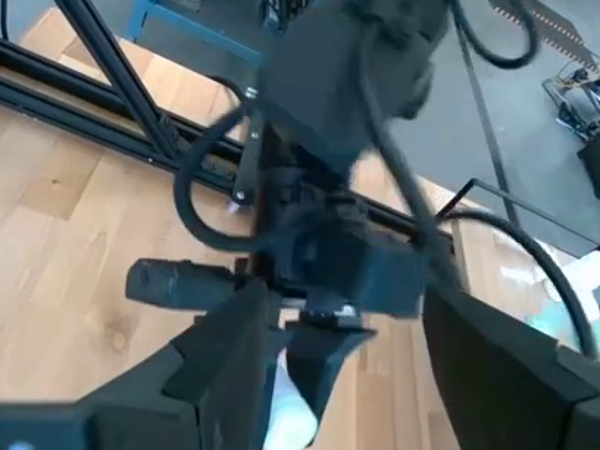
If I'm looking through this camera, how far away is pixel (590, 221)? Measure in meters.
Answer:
Roughly 3.059 m.
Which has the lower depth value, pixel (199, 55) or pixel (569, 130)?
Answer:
Pixel (199, 55).
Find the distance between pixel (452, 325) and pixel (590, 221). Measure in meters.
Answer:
Roughly 3.507 m.
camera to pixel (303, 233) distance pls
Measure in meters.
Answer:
Roughly 0.245 m.
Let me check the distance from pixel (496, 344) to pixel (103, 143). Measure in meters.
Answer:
Roughly 0.527 m.
